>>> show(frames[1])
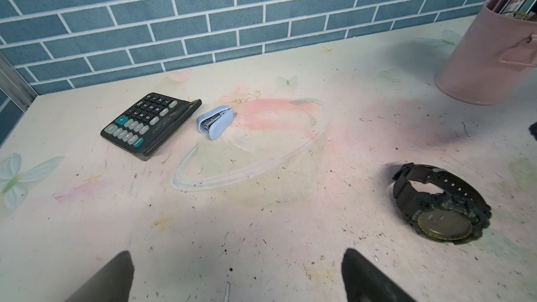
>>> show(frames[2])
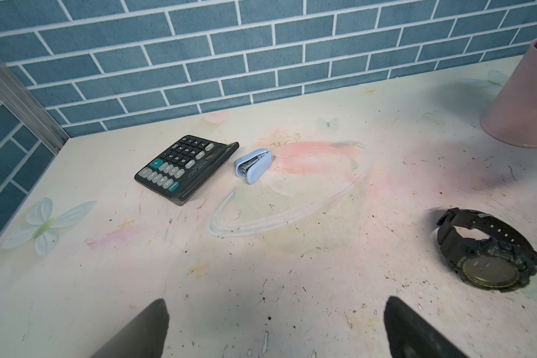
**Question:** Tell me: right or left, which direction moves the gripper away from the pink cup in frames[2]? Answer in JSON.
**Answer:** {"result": "left"}

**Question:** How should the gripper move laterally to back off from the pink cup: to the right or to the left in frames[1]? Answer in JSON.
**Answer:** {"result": "left"}

